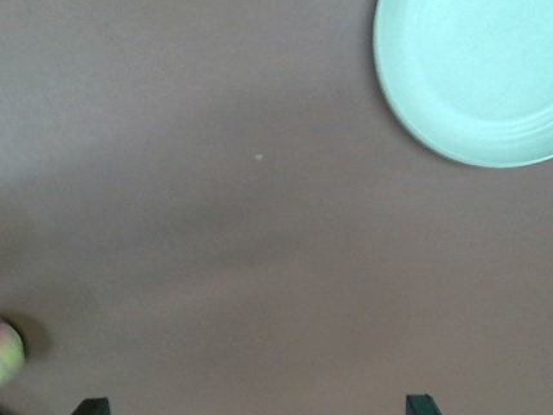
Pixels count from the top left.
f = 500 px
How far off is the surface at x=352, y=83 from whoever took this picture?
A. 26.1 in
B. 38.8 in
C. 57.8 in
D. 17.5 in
D
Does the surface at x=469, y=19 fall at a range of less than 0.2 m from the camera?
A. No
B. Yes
A
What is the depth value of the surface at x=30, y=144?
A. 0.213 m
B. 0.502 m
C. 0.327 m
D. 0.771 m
B
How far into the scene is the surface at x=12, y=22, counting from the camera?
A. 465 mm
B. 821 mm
A
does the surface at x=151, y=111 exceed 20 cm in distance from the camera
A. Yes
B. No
A
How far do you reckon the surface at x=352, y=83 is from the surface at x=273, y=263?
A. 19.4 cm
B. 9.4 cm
A
